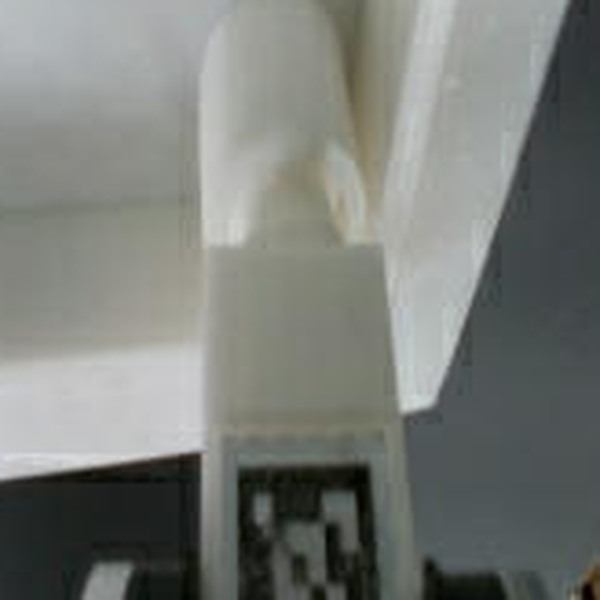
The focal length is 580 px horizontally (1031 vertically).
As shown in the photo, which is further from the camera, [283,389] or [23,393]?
[23,393]

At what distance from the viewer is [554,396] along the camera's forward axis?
0.23 meters

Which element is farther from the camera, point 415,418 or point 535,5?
point 415,418

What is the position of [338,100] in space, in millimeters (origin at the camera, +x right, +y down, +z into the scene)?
(7, -22, 113)

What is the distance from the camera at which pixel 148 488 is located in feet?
0.69

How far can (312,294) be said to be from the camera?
82 millimetres

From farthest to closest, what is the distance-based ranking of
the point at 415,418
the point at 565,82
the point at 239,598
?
the point at 415,418
the point at 565,82
the point at 239,598

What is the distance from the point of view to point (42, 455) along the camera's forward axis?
0.446 ft

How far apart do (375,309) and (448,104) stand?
0.118 feet

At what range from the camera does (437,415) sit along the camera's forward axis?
0.716 feet

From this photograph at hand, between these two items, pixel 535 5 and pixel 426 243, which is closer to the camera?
pixel 535 5

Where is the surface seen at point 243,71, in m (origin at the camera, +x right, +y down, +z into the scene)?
(-0.011, -0.025, 0.111)

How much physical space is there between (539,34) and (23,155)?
0.348ft

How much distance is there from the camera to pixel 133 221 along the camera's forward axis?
0.14 meters

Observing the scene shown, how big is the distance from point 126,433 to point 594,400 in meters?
0.18

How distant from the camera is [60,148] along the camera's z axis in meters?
0.13

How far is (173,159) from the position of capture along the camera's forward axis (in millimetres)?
134

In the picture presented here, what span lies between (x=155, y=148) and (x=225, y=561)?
0.250 ft

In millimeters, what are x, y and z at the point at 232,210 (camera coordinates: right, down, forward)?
(-13, -9, 106)

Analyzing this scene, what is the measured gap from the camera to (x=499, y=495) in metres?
0.26

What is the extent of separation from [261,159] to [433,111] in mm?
32

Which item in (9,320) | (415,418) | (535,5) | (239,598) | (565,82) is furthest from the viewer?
(415,418)
